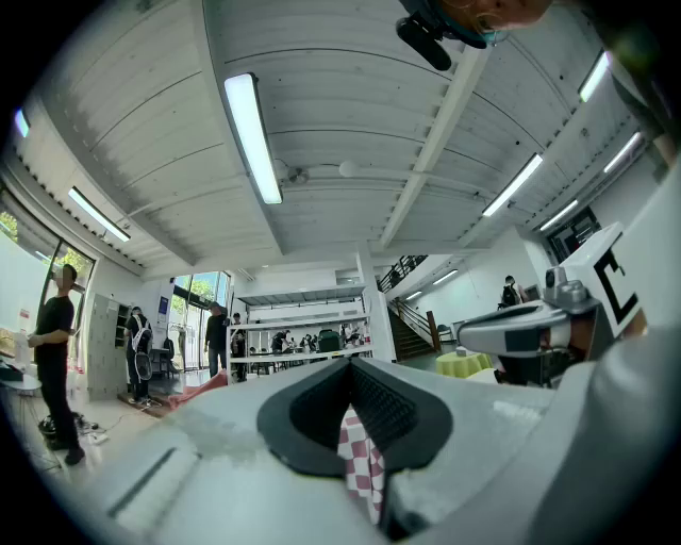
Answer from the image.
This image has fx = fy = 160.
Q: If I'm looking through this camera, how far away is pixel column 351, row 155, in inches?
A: That's 56.0 inches.
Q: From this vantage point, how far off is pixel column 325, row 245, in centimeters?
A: Around 283.1 centimeters.
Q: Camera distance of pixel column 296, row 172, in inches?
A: It's about 47.6 inches away.
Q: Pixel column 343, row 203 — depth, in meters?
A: 2.039 meters from the camera.
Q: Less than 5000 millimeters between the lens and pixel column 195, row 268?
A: Yes
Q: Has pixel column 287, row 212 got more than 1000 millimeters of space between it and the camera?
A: Yes
